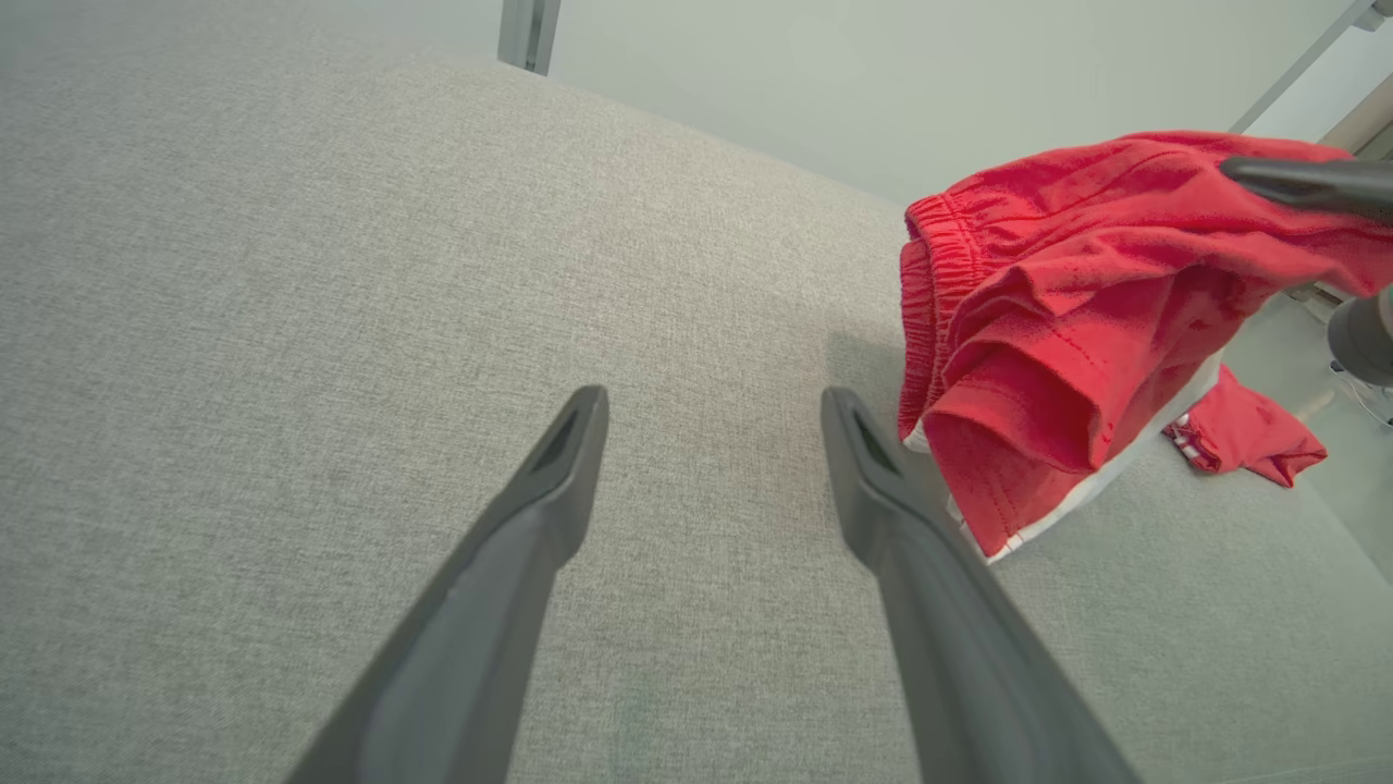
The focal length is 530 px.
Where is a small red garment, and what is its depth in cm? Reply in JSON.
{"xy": [1095, 259], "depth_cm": 14.7}
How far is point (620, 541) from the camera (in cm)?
18.1
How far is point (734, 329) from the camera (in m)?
0.255
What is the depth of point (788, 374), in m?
0.250
